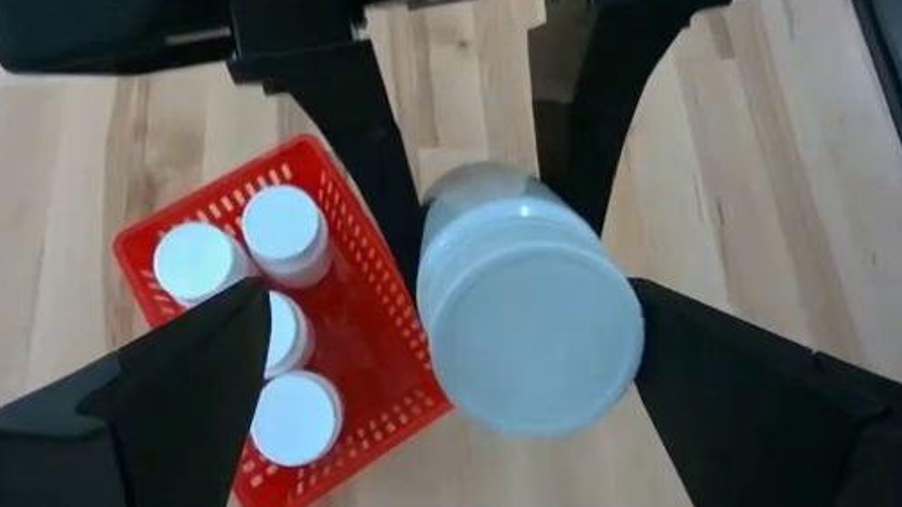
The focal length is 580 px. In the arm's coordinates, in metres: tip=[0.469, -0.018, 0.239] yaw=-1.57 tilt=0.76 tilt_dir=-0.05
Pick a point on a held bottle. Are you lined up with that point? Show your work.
Held bottle: at (531, 324)
Spot straight below the gripper: (448, 302)
Error right in the image ≈ 0.012 m
Error up in the image ≈ -0.007 m
Image right, in the arm's axes = (cos(yaw), sin(yaw)) = (cos(-1.57), sin(-1.57)) = (0.001, -1.000)
Image up, in the arm's axes = (-sin(yaw), cos(yaw)) = (1.000, 0.001)
Move = error right · image right + error up · image up = 0.012 · (0.001, -1.000) + (-0.007) · (1.000, 0.001) = (-0.007, -0.012) m
Goal = tip + move = (0.469, -0.018) + (-0.007, -0.012) = (0.462, -0.030) m
Distance to move = √((-0.007)² + (-0.012)²) = 0.014 m
Lined up (within 0.02 m)? 0.014 < 0.02, so yes
